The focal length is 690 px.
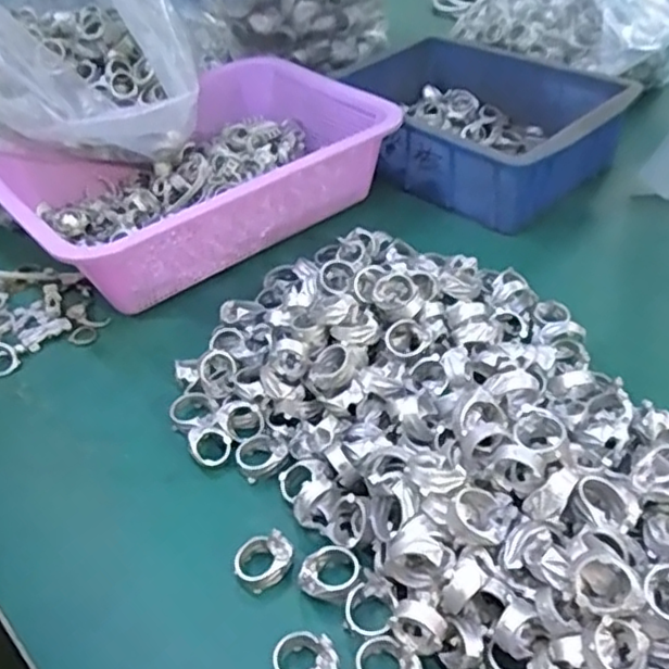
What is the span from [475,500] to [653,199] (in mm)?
377

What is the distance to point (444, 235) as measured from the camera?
1.875 ft

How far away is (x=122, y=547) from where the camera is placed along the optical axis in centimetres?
37.5

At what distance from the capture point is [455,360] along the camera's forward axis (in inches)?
15.58

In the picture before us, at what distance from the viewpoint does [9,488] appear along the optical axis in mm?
411

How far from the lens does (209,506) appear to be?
38.7 cm

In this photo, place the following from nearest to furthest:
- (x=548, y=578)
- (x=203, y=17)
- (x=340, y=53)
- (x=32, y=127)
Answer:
(x=548, y=578)
(x=32, y=127)
(x=340, y=53)
(x=203, y=17)

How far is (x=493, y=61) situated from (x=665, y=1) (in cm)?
17.2

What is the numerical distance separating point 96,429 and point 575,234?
0.387 meters

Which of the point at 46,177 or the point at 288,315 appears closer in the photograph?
the point at 288,315

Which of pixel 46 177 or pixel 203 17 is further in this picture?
pixel 203 17

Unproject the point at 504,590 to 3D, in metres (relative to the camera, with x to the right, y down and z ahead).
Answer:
(0.074, 0.111, 0.302)

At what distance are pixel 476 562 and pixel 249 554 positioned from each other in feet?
0.387

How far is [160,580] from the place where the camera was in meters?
0.359

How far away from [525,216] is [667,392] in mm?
196

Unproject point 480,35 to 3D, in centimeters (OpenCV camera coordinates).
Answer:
(14.8, -30.3, 70.0)

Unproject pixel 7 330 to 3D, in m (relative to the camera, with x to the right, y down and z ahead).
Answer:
(-0.240, -0.003, 0.505)

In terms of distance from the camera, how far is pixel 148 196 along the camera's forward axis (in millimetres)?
575

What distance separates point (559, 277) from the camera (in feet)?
1.661

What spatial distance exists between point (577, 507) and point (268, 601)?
0.155 metres

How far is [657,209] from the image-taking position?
1.860 feet

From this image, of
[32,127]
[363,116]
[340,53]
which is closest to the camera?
[32,127]

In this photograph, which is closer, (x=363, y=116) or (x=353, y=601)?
(x=353, y=601)
